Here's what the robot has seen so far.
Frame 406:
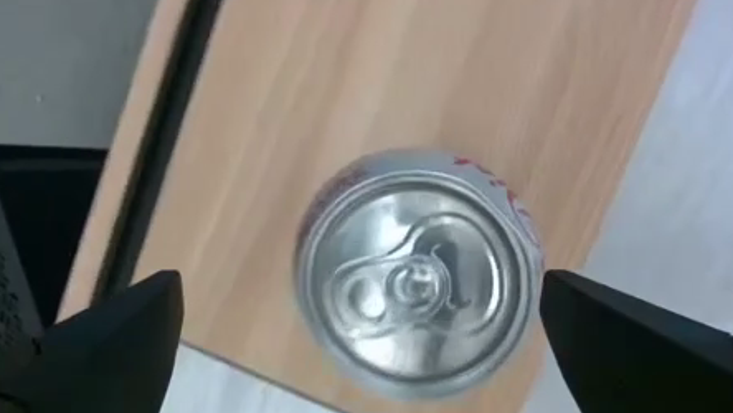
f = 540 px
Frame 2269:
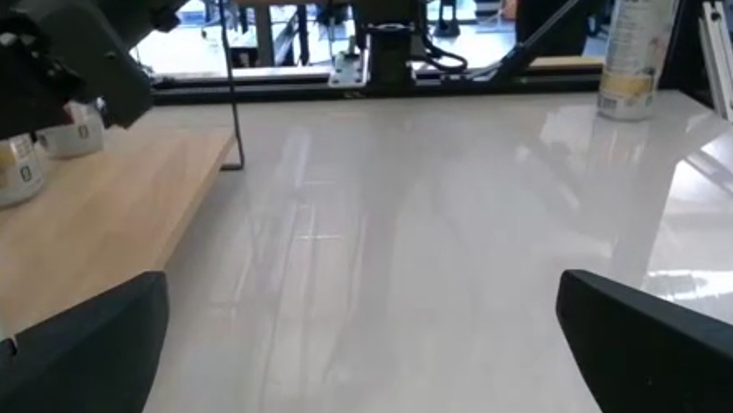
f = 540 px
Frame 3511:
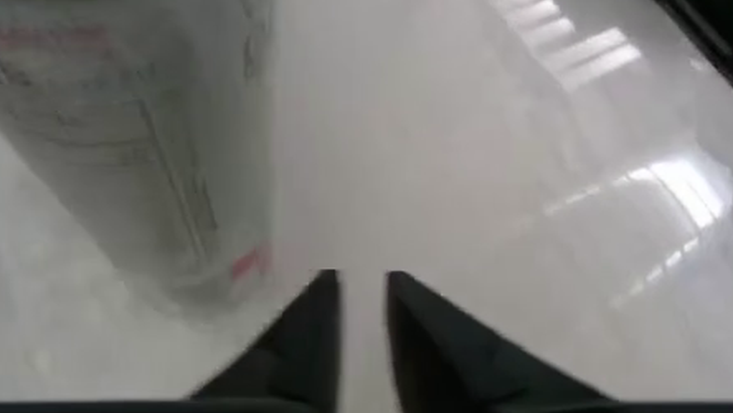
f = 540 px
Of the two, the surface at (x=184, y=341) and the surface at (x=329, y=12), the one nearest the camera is the surface at (x=184, y=341).
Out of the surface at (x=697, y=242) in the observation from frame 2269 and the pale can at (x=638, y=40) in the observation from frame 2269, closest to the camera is the surface at (x=697, y=242) in the observation from frame 2269.
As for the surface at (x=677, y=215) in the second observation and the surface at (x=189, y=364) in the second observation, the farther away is the surface at (x=677, y=215) in the second observation.
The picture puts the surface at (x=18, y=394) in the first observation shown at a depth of 5.7cm.
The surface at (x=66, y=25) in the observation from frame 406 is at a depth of 117.9cm.
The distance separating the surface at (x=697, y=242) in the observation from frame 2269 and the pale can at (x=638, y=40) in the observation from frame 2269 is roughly 28.4cm.
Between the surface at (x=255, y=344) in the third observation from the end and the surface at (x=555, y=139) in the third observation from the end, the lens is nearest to the surface at (x=555, y=139) in the third observation from the end.
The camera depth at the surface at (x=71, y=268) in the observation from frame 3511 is 20.0cm.
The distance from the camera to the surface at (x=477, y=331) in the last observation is 7.9cm.
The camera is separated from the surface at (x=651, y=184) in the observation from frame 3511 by 28.6cm.
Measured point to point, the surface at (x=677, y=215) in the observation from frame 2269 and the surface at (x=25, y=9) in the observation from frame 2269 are 48.0cm apart.
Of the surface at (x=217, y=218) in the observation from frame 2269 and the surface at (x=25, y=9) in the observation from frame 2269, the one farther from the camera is the surface at (x=217, y=218) in the observation from frame 2269.
